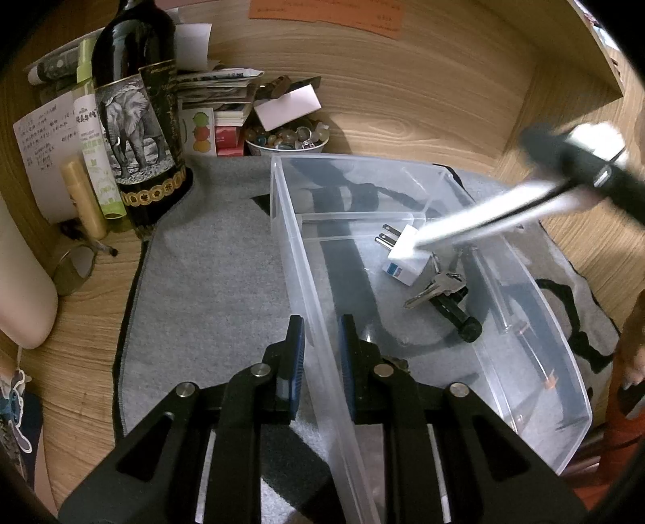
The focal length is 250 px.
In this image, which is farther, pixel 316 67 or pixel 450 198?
pixel 316 67

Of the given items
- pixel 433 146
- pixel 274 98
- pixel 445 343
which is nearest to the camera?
pixel 445 343

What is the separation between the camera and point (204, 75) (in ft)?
0.56

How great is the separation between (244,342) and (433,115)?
432 millimetres

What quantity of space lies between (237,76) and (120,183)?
0.15 m

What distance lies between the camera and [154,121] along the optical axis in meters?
0.13

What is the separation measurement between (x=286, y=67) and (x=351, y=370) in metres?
0.35

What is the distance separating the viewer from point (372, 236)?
0.763 ft

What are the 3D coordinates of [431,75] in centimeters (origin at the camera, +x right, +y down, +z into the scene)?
(17.3, -29.5, 28.4)

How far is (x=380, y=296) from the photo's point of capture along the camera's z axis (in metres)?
0.19

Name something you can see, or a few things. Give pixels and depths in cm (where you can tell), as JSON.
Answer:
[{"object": "wooden worktop", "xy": [85, 315]}, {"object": "yellow tube", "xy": [83, 198]}, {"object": "low divider", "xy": [363, 217], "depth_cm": 22.9}, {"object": "white plug adapter", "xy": [405, 256], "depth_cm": 18.4}, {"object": "grey mat", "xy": [210, 282], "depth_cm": 17.5}, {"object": "elephant label", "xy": [135, 133], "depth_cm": 12.1}]

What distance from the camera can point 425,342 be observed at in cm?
16.9

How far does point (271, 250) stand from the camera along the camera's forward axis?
8.04 inches

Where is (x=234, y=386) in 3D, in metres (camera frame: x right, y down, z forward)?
(-0.027, 0.039, 0.066)

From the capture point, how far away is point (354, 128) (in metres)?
0.35

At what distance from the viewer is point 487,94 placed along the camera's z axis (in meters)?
0.30

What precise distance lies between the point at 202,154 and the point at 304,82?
144 millimetres

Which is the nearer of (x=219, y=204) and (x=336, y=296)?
(x=336, y=296)
